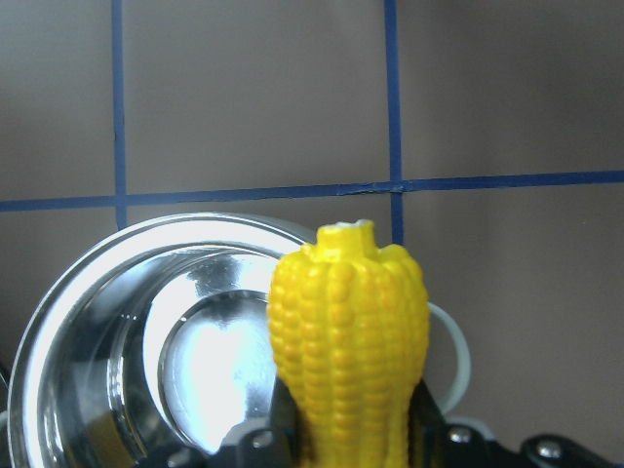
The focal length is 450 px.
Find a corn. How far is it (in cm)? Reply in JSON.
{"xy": [347, 311], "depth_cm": 12.4}
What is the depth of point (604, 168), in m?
0.369
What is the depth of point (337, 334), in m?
0.124
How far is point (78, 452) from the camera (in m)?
0.290
